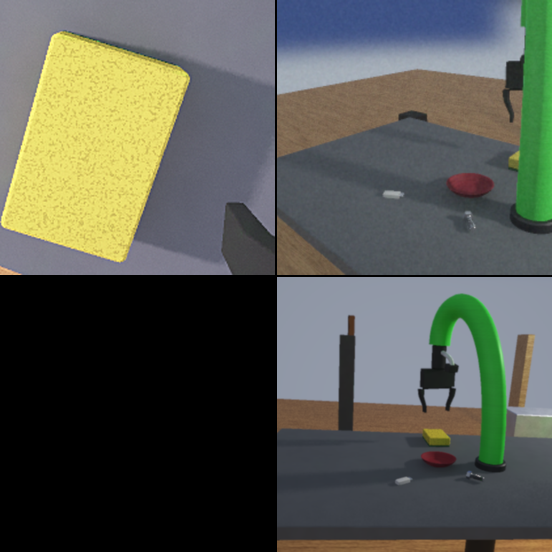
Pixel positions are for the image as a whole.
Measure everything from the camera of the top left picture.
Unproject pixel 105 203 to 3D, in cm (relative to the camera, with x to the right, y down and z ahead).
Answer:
(-1.8, 3.6, 24.3)

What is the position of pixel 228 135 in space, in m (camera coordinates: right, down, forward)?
(0.053, -0.001, 0.269)

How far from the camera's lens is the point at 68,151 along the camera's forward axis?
23.4 cm

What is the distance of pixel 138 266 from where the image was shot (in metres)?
0.29

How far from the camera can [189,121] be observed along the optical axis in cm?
26.6

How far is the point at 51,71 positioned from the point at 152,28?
0.215ft

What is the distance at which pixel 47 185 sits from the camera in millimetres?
239

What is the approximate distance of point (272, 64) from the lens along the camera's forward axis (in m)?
0.26

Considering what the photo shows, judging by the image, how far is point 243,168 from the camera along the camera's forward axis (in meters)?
0.28

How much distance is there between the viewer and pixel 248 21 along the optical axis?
25.1cm

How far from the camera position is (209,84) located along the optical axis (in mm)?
260

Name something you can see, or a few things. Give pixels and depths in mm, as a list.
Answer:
- sponge (93,145): 234 mm
